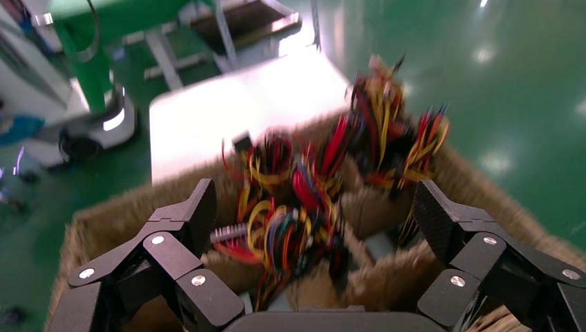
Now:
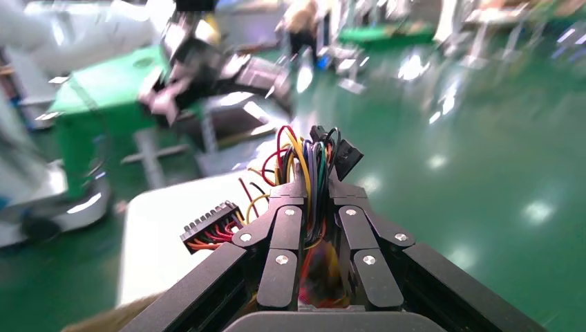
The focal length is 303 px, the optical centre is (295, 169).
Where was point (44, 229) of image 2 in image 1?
[84, 148]
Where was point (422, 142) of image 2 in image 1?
[471, 28]
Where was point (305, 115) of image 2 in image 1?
[331, 8]
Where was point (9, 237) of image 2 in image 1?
[53, 157]
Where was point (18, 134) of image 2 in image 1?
[30, 50]
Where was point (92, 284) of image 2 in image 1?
hidden
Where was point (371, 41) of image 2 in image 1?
out of view
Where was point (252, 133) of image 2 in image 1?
[272, 28]
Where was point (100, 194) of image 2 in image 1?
[124, 109]
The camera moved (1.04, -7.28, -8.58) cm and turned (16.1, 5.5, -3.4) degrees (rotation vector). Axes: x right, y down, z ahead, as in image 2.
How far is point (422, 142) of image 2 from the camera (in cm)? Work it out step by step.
Same point in image 1: (471, 28)
Lens distortion: small
Without the rotation = (471, 28) rotated by (-16.1, -5.5, 3.4) degrees = (427, 134)
Parallax in y = 134 - 142 = -8 px, too small to triangulate
Depth ≈ 266.1 cm
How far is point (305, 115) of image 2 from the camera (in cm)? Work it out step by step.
Same point in image 1: (331, 8)
Lens distortion: small
Without the rotation = (331, 8) rotated by (-16.1, -5.5, 3.4) degrees = (306, 107)
Parallax in y = 107 - 115 = -8 px, too small to triangulate
Depth ≈ 325.4 cm
